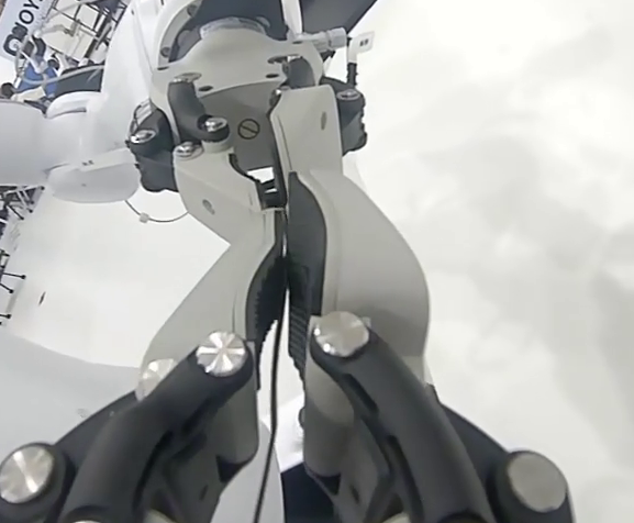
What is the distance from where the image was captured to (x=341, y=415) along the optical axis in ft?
0.28

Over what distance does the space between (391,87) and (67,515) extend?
53.1cm

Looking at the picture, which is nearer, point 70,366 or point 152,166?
point 152,166

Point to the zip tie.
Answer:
(271,399)

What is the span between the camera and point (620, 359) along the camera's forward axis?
0.983ft

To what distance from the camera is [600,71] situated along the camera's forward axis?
0.36 m

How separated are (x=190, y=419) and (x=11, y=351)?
0.38m

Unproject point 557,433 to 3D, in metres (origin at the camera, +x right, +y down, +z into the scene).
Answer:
(0.136, 0.094, 0.311)

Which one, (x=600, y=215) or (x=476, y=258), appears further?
(x=476, y=258)

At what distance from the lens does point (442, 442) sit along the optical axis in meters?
0.07

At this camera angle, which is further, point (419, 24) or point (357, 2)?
point (357, 2)

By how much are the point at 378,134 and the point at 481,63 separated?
0.12 m

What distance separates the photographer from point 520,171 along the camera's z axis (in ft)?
1.27

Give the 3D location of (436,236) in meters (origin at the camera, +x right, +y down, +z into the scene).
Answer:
(0.099, -0.020, 0.423)

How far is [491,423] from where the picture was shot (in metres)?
0.34

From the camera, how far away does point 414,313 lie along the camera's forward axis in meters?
0.10

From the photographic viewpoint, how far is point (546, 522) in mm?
72

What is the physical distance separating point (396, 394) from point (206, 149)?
11.5 cm
